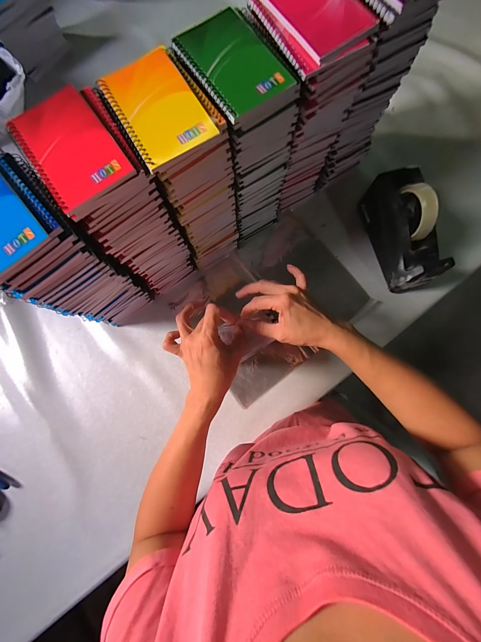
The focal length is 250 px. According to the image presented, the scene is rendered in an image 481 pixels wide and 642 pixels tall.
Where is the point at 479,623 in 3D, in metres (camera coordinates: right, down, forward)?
(0.124, 0.157, 0.131)

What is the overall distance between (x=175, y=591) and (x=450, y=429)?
0.297 m

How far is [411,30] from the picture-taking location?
1.005ft

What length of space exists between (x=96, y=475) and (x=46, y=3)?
0.923 metres

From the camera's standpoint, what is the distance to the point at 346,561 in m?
0.168

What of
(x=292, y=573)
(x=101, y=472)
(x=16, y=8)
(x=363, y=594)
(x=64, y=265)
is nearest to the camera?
(x=363, y=594)

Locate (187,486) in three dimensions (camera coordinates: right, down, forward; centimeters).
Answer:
(-6.5, 20.2, 30.8)

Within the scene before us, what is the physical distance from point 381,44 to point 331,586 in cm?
53.0

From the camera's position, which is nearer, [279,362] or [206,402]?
[206,402]

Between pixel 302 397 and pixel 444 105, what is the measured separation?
28.14 inches

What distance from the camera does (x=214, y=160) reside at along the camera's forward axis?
299 millimetres

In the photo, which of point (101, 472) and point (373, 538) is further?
point (101, 472)

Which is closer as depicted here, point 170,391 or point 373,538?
point 373,538

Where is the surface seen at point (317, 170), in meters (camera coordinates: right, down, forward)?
(0.142, -0.277, 0.464)

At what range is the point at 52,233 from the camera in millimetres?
247

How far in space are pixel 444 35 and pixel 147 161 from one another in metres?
0.845

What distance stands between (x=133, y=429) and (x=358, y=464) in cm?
39.0

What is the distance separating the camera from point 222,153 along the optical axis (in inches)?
11.63

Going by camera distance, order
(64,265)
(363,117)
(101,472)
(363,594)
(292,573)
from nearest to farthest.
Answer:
(363,594) → (292,573) → (64,265) → (363,117) → (101,472)

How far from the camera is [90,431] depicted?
459 millimetres

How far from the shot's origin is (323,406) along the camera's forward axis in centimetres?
45.2

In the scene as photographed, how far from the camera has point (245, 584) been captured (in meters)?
0.180

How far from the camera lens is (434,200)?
0.394 m
